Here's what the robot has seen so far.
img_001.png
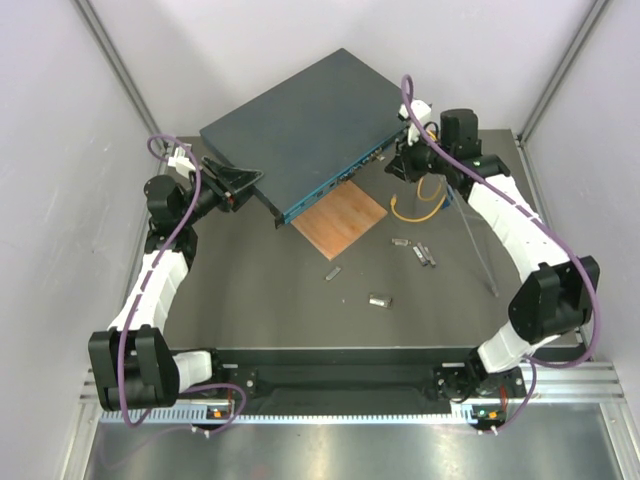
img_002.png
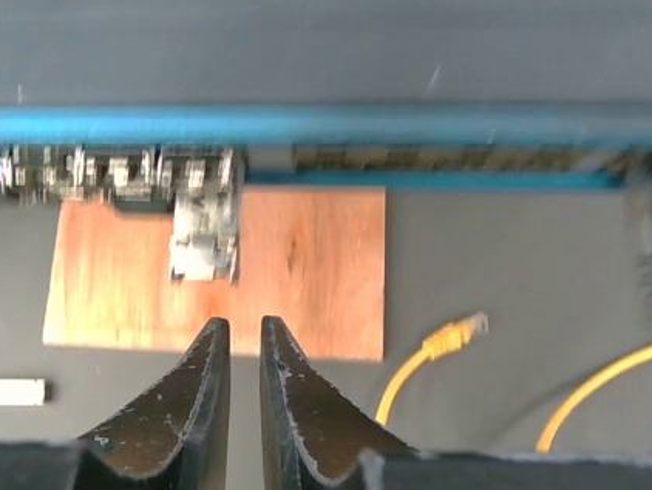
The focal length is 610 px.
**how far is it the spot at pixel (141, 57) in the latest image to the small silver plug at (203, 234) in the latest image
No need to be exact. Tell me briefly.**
That's roughly 0.04 metres.

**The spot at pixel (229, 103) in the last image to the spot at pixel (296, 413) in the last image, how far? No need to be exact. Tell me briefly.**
About 0.05 metres apart.

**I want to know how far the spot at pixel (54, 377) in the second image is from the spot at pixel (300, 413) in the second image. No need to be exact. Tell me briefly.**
approx 0.35 metres

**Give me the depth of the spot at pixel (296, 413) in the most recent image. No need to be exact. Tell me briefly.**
0.09 metres, roughly.

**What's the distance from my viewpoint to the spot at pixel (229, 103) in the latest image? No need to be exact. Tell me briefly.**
It's roughly 0.10 metres from the lens.

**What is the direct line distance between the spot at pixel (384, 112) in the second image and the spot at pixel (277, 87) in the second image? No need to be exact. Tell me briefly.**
~0.02 metres

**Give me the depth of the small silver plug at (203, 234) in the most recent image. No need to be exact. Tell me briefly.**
It's roughly 0.12 metres from the lens.

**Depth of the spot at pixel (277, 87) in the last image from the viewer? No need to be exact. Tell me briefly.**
Close to 0.10 metres.

